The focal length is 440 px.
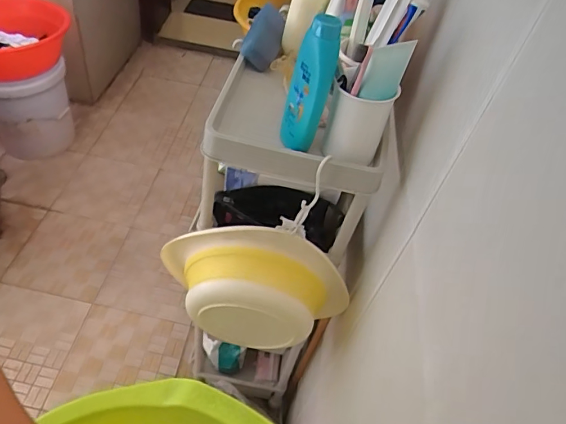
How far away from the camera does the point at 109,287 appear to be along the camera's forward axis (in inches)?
52.99

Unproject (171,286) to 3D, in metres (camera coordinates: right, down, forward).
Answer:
(-0.340, 0.226, 1.339)

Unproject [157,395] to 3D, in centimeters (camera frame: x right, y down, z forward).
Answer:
(-13.9, 20.2, 49.3)

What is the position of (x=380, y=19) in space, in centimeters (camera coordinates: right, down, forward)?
(12.0, -23.8, 54.2)

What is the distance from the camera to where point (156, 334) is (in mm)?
1280

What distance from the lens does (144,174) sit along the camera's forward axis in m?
1.64

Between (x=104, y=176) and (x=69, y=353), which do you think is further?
(x=104, y=176)

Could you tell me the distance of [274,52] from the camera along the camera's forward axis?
0.67 meters

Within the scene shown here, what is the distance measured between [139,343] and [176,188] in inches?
22.22

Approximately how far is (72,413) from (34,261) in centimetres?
108.1

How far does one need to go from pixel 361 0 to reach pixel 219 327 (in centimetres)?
50.1

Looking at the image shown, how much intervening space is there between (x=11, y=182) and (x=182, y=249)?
1.25 meters

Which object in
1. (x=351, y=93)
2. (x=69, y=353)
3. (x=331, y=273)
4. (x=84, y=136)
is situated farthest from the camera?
(x=84, y=136)

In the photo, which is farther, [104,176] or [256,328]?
[104,176]

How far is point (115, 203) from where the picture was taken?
1.56 m

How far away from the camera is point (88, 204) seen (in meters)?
1.55

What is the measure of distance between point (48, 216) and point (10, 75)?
483 millimetres

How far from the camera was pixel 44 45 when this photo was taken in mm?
1368

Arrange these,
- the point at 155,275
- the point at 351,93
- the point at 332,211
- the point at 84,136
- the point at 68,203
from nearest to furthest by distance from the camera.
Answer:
the point at 351,93 → the point at 332,211 → the point at 155,275 → the point at 68,203 → the point at 84,136

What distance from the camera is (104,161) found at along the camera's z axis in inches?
64.47

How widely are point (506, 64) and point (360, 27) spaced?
0.983ft

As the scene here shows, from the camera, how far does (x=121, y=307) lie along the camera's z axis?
1.31m

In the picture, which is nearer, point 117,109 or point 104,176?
point 104,176
